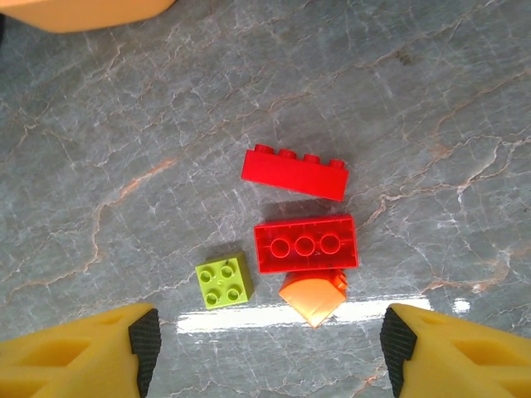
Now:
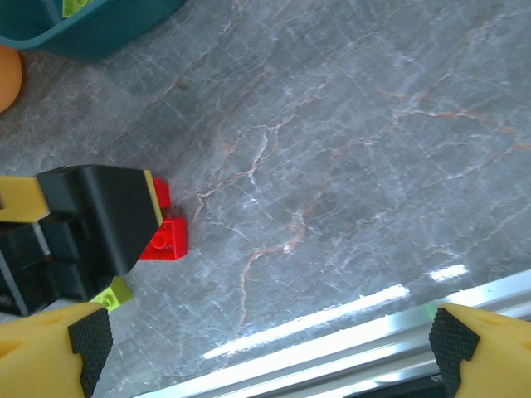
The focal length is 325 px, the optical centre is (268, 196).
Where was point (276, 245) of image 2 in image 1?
[464, 280]
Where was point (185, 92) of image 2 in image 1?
[406, 67]
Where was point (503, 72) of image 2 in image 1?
out of view
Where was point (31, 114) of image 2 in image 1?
[179, 33]
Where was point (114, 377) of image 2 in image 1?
[197, 374]
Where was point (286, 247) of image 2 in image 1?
[476, 286]
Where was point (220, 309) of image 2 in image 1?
[365, 334]
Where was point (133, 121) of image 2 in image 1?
[323, 82]
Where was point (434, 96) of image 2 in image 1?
out of view
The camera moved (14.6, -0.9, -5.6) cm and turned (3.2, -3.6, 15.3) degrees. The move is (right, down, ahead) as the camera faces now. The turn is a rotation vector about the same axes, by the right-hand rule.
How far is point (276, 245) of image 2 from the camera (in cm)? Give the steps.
Same point in image 1: (464, 280)
Lens distortion: small
Without the rotation = (464, 280) rotated by (-3.2, 3.6, -15.3) degrees = (514, 243)
Shift in x = 514 − 276 = 238 px
Pixels from centre = 514 − 268 = 246 px
Depth = (focal length × move right − pixels from centre × move ahead) ÷ shift = (325 × 14.6 − 246 × (-5.6)) ÷ 238 = (4745 − (-1377.6)) ÷ 238 = 6122.6 ÷ 238 = 25.7 cm
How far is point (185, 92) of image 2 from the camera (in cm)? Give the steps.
Same point in image 1: (406, 67)
Lens distortion: small
Without the rotation = (406, 67) rotated by (-3.2, 3.6, -15.3) degrees = (390, 50)
Shift in x = 390 − 185 = 205 px
Pixels from centre = 390 − 268 = 122 px
Depth = (focal length × move right − pixels from centre × move ahead) ÷ shift = (325 × 14.6 − 122 × (-5.6)) ÷ 205 = (4745 − (-683.2)) ÷ 205 = 5428.2 ÷ 205 = 26.5 cm
